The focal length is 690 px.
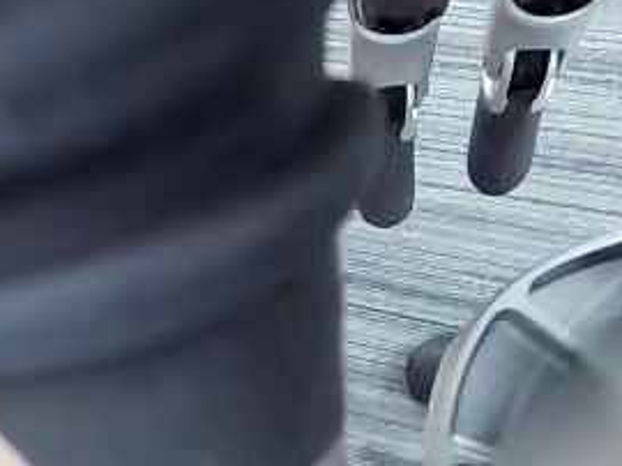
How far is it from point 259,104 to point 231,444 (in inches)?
1.00

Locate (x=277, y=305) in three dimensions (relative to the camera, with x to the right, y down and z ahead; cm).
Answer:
(-0.3, 0.6, 5.4)

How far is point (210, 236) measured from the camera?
0.047 metres

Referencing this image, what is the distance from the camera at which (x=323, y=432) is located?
0.202 feet

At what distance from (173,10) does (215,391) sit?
0.085 ft

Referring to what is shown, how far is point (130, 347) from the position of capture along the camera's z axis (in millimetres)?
47

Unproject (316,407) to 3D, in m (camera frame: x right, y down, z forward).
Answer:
(0.001, 0.015, 0.060)

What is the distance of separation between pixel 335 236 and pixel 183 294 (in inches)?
0.69

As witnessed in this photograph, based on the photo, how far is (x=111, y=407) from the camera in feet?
0.164

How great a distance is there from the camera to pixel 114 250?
0.044 meters

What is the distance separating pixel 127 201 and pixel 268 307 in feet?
0.046

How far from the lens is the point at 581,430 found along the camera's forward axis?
88mm

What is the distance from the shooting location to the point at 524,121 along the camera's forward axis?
18.0 cm

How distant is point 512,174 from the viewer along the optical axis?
22.5 centimetres

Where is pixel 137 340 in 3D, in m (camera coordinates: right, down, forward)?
(-0.012, 0.007, 0.047)

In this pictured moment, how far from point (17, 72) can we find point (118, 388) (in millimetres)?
22

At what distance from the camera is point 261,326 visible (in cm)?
5.3

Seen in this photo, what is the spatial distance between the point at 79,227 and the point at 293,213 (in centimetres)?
1.6
